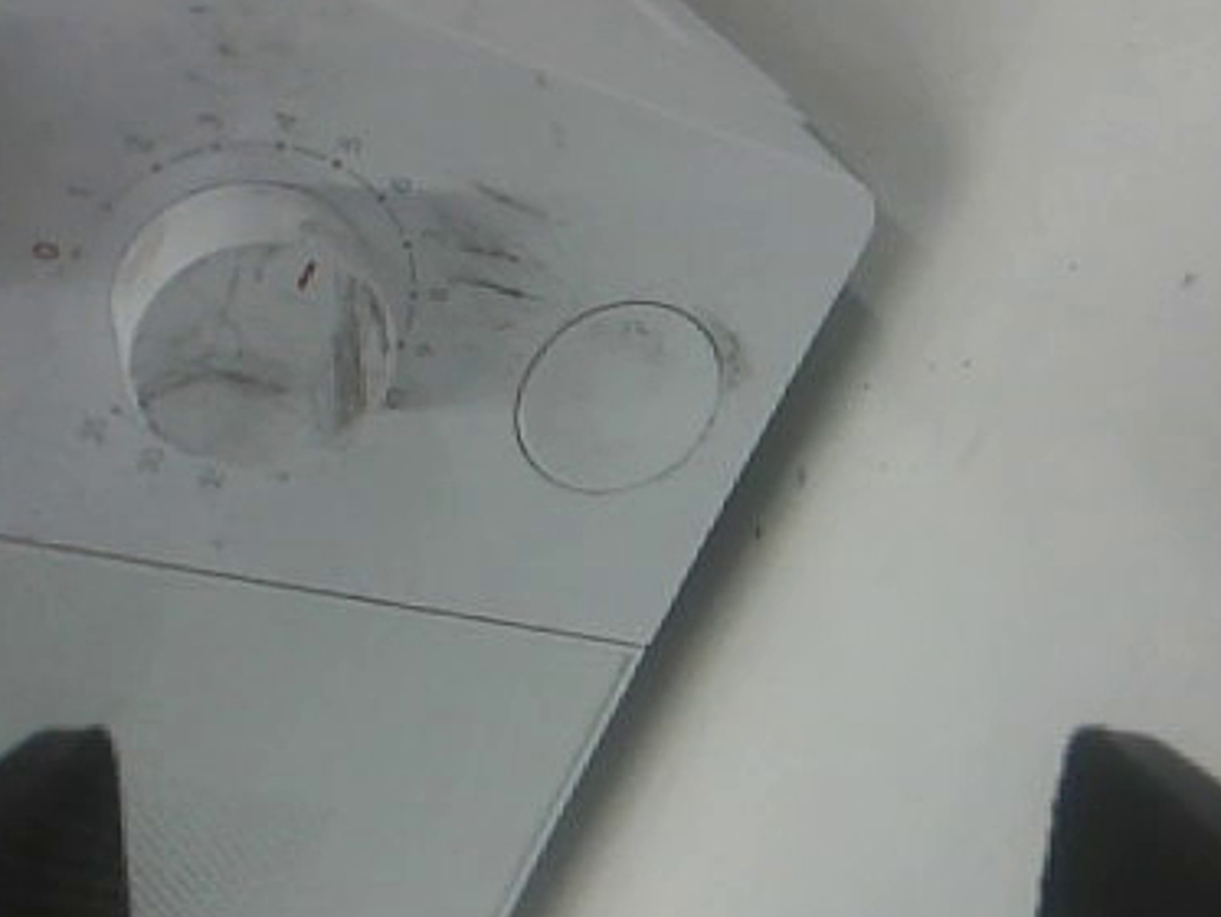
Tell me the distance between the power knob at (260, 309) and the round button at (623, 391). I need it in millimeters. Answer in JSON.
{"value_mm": 69}
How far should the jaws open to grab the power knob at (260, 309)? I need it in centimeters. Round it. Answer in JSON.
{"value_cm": 4}
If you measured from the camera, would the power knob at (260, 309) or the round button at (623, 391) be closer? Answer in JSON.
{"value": "power knob"}
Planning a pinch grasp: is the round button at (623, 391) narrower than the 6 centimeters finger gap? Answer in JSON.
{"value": true}
